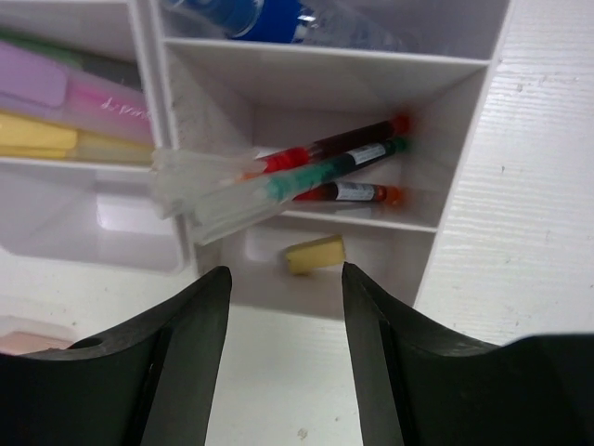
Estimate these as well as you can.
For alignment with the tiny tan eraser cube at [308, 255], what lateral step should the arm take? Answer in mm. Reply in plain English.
The lateral offset of the tiny tan eraser cube at [308, 255] from the gripper fingertips is 11 mm right.
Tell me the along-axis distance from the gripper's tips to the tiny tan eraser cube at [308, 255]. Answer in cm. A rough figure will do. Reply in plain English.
The approach-axis offset between the TCP and the tiny tan eraser cube at [308, 255] is 4 cm.
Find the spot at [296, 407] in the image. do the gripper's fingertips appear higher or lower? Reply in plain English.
The gripper's fingertips are higher in the image.
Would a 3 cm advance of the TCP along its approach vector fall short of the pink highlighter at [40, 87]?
Yes.
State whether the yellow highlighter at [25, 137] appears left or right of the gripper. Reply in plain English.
The side of the gripper that the yellow highlighter at [25, 137] is on is the left.
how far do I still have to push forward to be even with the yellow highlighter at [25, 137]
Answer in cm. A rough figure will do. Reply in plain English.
The forward offset of the yellow highlighter at [25, 137] from the gripper's fingertips along the gripper's axis is 4 cm.
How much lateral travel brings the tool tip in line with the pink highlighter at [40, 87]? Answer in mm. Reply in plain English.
For the fingers to line up with the pink highlighter at [40, 87], the hand should shift 90 mm left.
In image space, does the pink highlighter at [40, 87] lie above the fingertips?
Yes.
